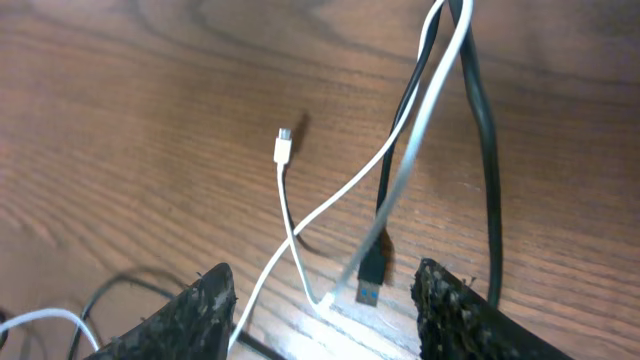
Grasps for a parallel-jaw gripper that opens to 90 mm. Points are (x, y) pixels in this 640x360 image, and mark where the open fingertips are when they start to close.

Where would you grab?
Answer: [[267, 153], [306, 156]]

